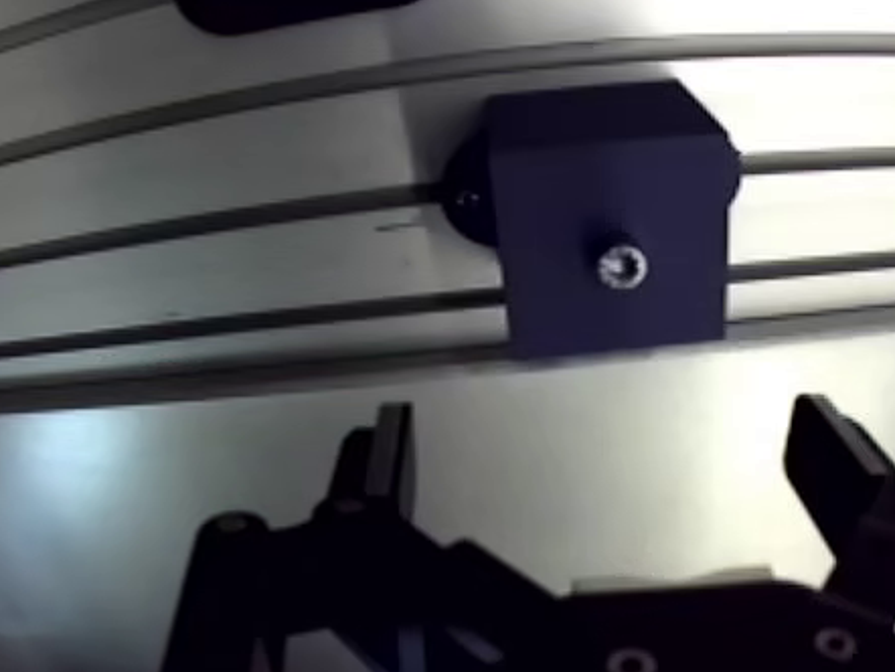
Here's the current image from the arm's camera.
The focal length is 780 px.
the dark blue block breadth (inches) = 2.9
